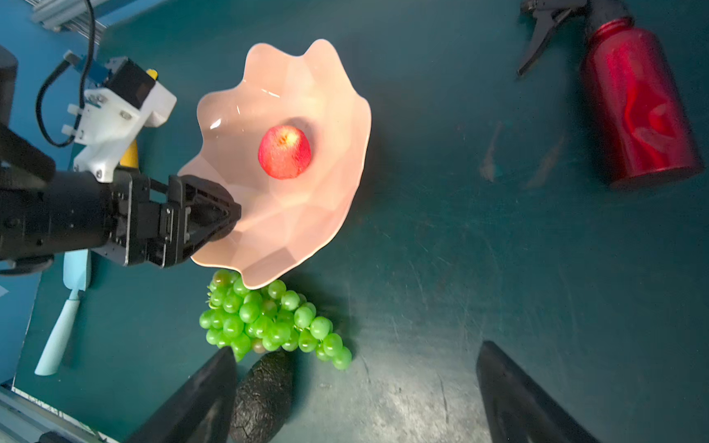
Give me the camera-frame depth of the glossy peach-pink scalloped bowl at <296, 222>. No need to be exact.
It's about 0.32 metres away.
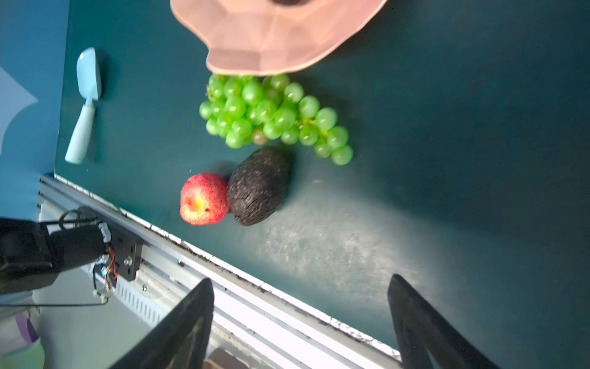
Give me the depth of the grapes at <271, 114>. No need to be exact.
It's about 0.19 metres away.
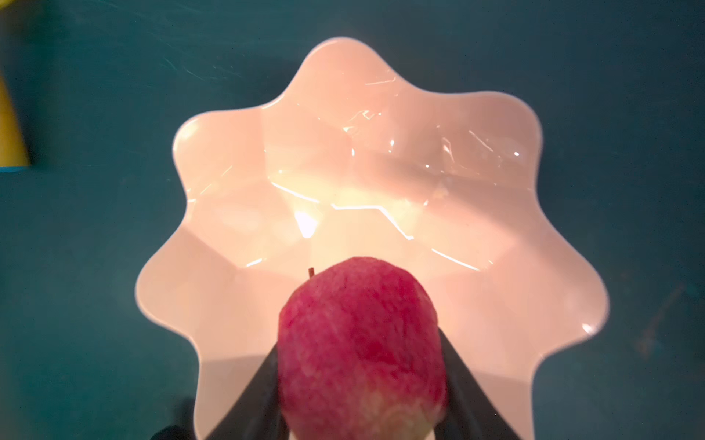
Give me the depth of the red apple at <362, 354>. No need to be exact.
It's about 0.06 metres away.
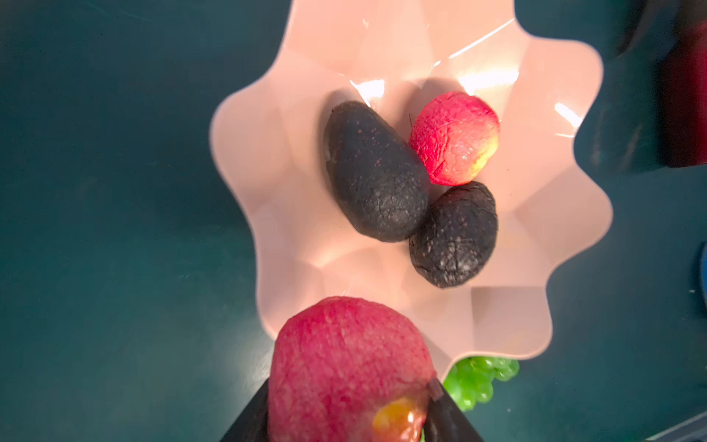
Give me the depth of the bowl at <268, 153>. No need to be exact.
It's about 0.15 metres away.
